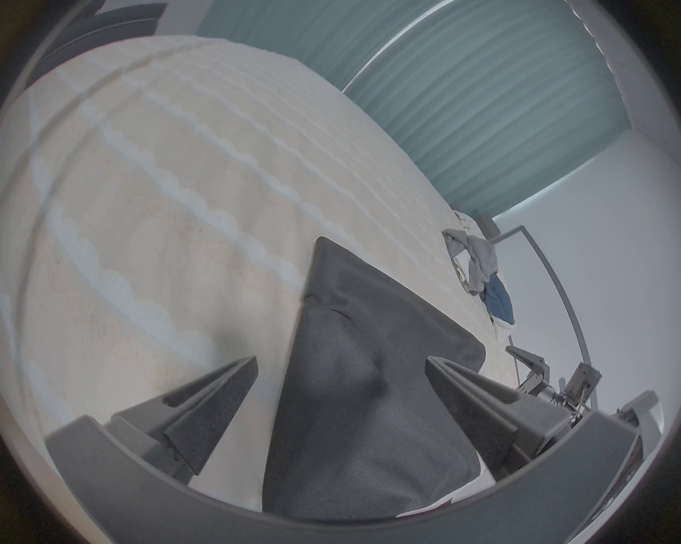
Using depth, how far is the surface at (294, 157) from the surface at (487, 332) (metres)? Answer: 0.714 m
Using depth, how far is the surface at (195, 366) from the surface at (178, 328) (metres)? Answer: 0.021 m
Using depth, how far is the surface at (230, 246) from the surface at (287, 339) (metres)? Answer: 0.072 m
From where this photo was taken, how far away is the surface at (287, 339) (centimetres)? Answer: 11.2 cm
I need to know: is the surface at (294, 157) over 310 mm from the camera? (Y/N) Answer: N
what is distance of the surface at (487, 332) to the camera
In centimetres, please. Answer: 49.4 cm
